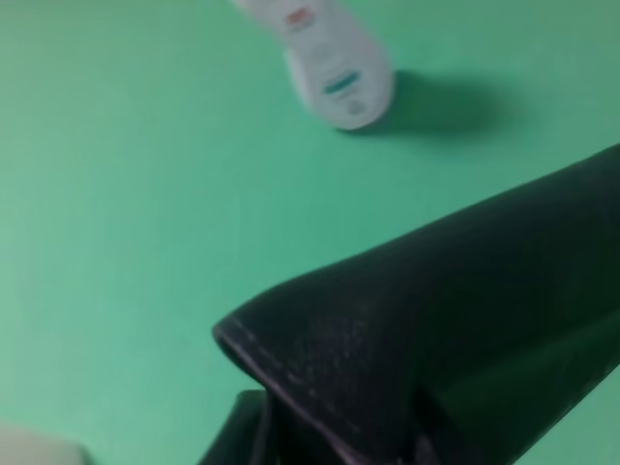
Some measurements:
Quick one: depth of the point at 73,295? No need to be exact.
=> 41 centimetres.
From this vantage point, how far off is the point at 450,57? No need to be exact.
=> 37 centimetres.
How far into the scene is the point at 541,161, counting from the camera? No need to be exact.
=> 32 centimetres.
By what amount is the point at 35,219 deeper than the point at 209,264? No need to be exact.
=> 8 centimetres.
